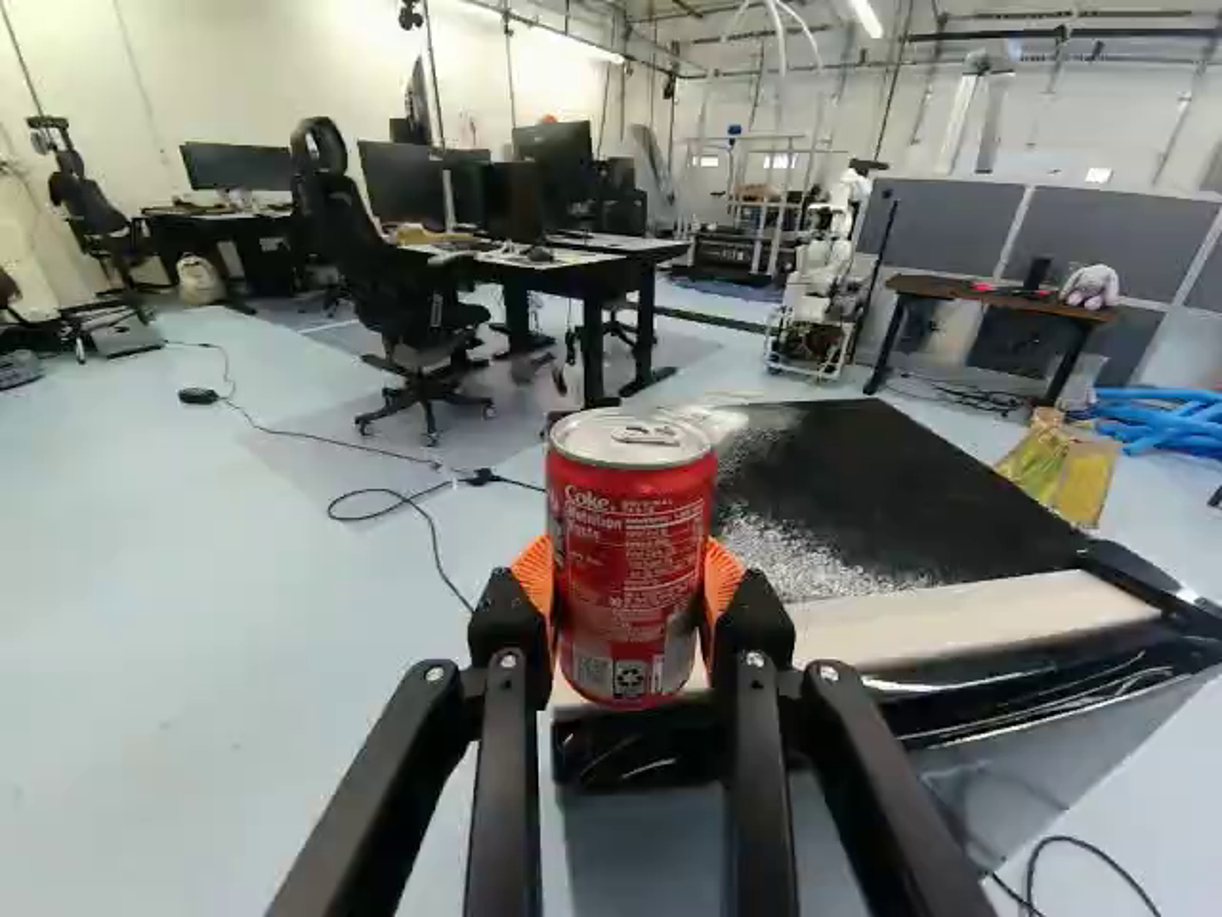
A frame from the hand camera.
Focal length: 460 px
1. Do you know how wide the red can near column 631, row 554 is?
Somewhere near 0.049 metres.
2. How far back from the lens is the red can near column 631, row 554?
Somewhere near 0.142 metres.
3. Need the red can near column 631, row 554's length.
Looks like 0.107 metres.
